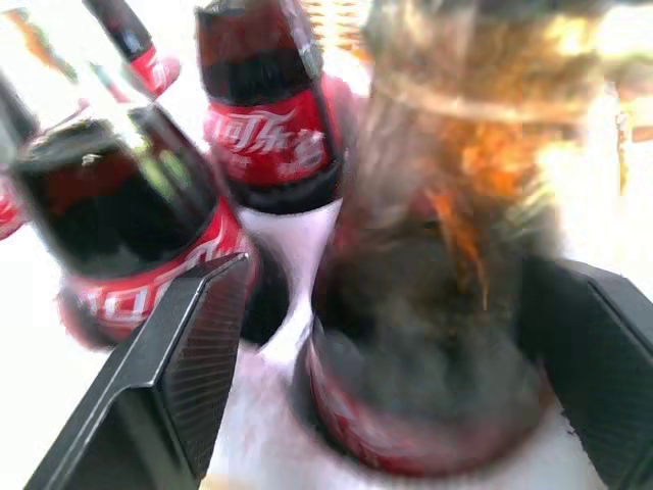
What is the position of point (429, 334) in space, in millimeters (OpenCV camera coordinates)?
(19, 16, 73)

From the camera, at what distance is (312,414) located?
9.9 cm

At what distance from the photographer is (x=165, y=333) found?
6.4 centimetres

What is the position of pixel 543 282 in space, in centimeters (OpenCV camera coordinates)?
(4.4, 0.8, 8.0)

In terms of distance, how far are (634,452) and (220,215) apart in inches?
3.80

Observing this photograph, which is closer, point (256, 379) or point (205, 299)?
point (205, 299)

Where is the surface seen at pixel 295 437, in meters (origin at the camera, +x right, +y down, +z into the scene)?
(-0.006, 0.046, 0.096)

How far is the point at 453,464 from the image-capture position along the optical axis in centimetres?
8.5

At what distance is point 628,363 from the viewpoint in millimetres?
63

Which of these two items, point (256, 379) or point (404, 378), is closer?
point (404, 378)

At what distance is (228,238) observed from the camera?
108mm

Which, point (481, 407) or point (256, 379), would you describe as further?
point (256, 379)

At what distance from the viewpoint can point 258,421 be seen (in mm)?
99

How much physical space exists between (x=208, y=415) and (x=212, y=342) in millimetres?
13

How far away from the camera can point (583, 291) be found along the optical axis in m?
0.072

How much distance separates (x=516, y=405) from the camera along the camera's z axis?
0.083 meters

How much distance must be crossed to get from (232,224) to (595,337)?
0.087 metres

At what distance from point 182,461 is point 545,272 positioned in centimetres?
7.6

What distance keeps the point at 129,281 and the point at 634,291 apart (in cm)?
10.3

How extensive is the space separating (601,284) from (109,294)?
10.4 centimetres

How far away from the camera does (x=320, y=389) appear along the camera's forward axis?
90 mm
